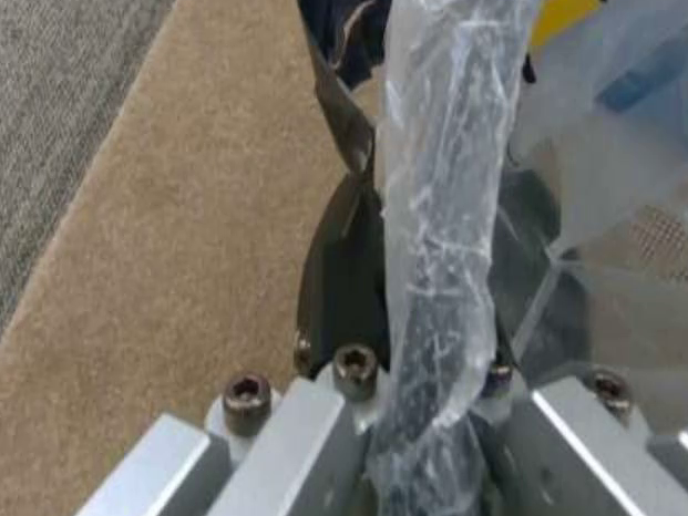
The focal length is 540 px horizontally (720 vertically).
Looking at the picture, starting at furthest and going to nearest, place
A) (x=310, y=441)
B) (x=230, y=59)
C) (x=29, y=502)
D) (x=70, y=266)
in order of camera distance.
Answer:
(x=230, y=59)
(x=70, y=266)
(x=29, y=502)
(x=310, y=441)

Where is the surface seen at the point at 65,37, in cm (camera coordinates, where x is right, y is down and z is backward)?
(-24.8, -14.8, -47.2)

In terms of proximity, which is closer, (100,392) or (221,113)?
(100,392)

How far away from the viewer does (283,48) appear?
46.9 cm

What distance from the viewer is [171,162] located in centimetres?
43.2

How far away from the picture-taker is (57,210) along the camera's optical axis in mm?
423

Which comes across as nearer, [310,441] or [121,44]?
[310,441]

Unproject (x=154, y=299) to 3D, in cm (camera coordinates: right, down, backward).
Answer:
(-14.0, 2.3, -39.8)

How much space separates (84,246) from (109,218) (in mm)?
24

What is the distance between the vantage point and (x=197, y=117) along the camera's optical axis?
1.458ft

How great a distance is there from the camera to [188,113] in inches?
17.54

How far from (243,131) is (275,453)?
0.38 meters

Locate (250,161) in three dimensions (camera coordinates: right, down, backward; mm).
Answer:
(-75, -59, -434)

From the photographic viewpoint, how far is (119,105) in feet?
1.49

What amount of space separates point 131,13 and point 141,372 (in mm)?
253

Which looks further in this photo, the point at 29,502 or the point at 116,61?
the point at 116,61

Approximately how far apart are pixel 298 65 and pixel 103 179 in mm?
175

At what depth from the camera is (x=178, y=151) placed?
0.43 metres

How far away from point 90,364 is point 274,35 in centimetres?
25.3

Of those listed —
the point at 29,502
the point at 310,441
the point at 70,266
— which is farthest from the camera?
the point at 70,266

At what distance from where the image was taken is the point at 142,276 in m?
0.40

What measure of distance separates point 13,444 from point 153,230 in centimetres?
14.5

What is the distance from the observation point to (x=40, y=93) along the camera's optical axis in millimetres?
453
